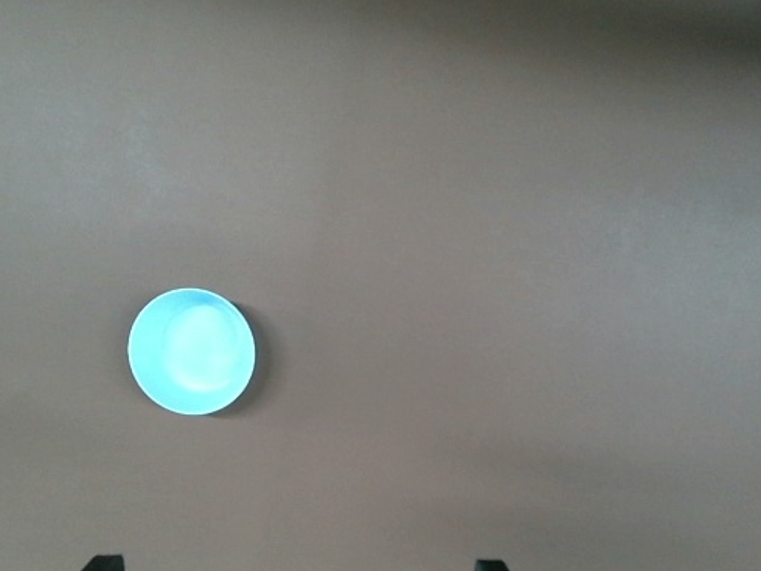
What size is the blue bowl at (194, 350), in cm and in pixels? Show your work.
True size ≈ 12.2 cm
Edge pixels: (128, 352), (256, 352)
Size in pixels = 256 - 128 = 128 px
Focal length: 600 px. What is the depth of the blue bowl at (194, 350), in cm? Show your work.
Distance from the camera = focal length × true size / size in pixels = 600 × 12.2 / 128 = 57.2 cm
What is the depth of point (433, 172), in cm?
57.2
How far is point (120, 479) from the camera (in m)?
0.62
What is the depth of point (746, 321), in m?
0.58
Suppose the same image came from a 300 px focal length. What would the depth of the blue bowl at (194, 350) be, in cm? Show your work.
Distance from the camera = focal length × true size / size in pixels = 300 × 12.2 / 128 = 28.6 cm
